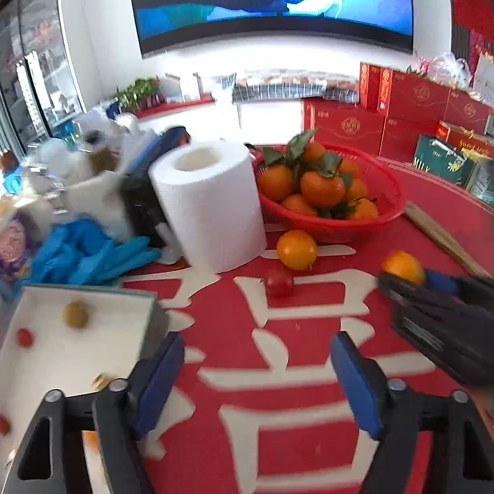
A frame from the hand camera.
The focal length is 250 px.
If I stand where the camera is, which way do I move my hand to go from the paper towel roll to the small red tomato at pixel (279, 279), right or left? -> Right
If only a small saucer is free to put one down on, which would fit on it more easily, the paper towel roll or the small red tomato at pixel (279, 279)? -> The small red tomato
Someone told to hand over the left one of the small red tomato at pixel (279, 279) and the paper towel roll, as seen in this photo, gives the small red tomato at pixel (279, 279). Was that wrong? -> Yes
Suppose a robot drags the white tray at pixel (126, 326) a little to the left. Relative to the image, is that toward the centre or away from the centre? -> Away from the centre
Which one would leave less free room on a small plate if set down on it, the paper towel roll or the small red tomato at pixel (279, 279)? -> The paper towel roll
